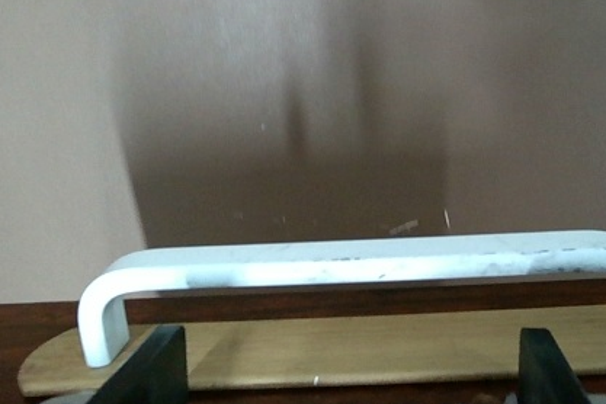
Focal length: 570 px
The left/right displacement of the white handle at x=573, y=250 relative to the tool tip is 6 cm right.
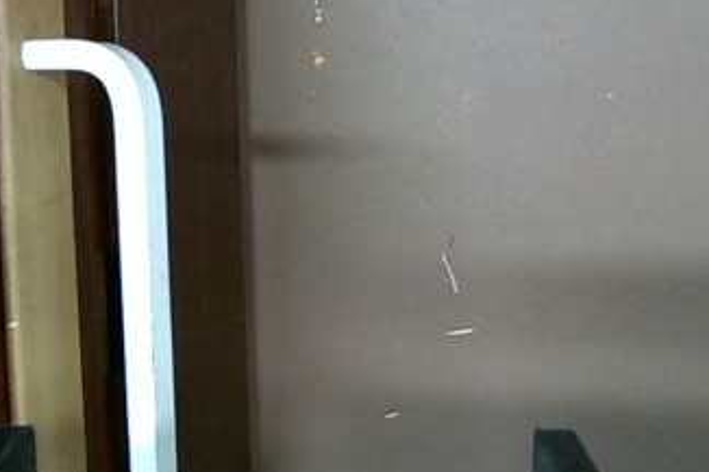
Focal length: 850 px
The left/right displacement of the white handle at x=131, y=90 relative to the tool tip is 4 cm left.
